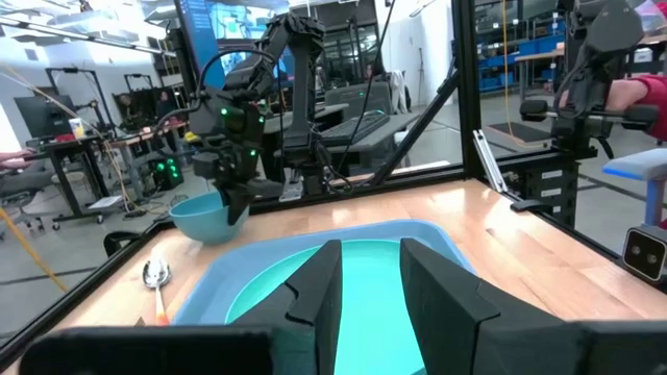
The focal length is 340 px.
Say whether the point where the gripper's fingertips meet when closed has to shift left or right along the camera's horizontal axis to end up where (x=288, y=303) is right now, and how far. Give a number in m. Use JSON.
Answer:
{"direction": "left", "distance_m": 0.019}

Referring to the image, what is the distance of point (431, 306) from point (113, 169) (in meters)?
5.294

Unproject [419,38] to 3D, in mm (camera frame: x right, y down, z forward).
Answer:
(1246, -2294, 5030)

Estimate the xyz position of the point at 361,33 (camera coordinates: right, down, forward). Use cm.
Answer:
(34.8, -220.0, 470.2)

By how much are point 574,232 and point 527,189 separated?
321 mm

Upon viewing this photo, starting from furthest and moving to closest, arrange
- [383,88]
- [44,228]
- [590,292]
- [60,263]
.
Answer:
[44,228]
[60,263]
[383,88]
[590,292]

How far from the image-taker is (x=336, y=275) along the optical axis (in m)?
0.082

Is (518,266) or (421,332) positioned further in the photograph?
(518,266)

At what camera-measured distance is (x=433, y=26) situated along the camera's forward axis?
4.934m

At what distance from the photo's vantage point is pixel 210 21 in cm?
115.4

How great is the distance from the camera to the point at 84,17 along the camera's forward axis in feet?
14.866

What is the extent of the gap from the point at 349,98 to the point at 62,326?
83.44 inches

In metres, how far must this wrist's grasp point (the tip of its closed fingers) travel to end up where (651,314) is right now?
0.359

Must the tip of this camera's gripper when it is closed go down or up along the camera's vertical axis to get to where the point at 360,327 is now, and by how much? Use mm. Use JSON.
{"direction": "down", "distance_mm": 127}

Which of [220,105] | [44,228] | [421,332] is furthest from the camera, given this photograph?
[44,228]

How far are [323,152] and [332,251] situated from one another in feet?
2.196

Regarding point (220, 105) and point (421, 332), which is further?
point (220, 105)

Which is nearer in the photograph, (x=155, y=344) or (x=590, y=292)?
(x=155, y=344)

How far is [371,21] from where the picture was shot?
15.491 feet

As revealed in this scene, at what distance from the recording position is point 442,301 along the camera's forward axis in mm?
73

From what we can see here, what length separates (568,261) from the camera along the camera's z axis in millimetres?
408

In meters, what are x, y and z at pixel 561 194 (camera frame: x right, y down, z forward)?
(0.515, 0.007, 0.766)

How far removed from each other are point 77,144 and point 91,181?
538mm

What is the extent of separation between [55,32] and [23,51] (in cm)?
44.0

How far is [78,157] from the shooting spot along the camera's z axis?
397.4 cm

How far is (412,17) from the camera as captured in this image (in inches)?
196.31

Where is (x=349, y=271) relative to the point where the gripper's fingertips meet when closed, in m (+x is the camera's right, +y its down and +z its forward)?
(0.009, 0.092, 0.361)
